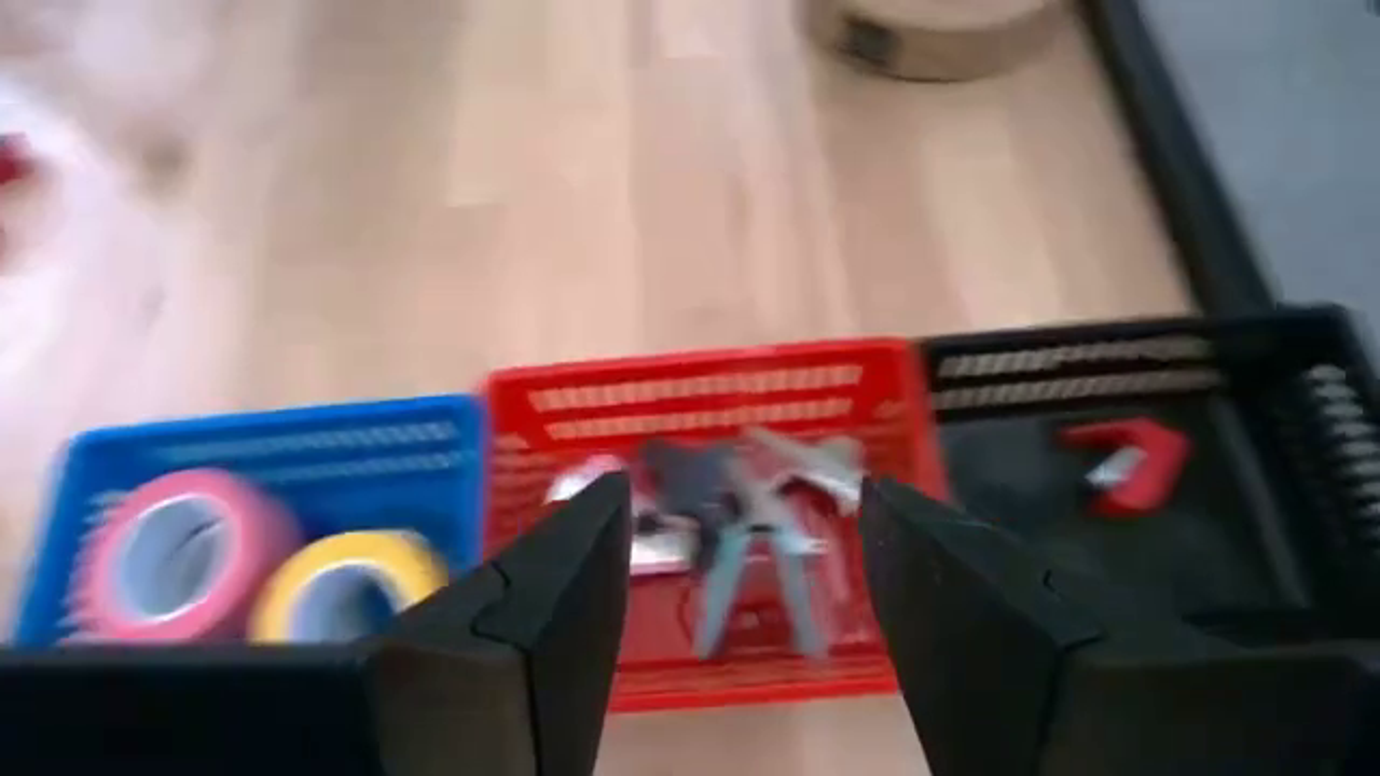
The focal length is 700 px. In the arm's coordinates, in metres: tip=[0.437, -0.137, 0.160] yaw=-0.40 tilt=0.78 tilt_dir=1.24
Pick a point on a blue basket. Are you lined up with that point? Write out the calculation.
Blue basket: pixel (371, 464)
Spot straight below the gripper: (745, 617)
Error right in the picture ≈ -0.145 m
Error up in the picture ≈ 0.057 m
Picture right, in the arm's axes = (cos(yaw), sin(yaw)) = (cos(-0.40), sin(-0.40)) = (0.921, -0.389)
Picture up, in the arm's axes = (-sin(yaw), cos(yaw)) = (0.389, 0.921)
Move = error right · picture right + error up · picture up = -0.145 · (0.921, -0.389) + 0.057 · (0.389, 0.921) = (-0.111, 0.109) m
Target = tip + move = (0.437, -0.137) + (-0.111, 0.109) = (0.326, -0.028) m
Length of the move = √((-0.111)² + 0.109²) = 0.156 m
Lined up (within 0.02 m)? 0.156 ≥ 0.02, so no
